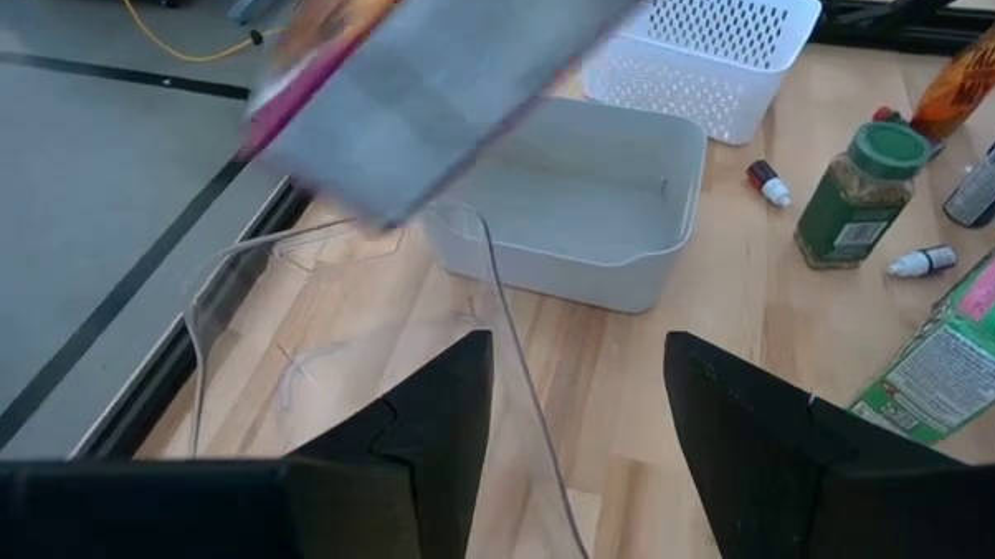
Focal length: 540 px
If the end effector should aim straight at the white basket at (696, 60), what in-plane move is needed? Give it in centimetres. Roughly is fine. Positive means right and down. [13, -6]
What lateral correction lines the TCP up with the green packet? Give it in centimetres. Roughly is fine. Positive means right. 19
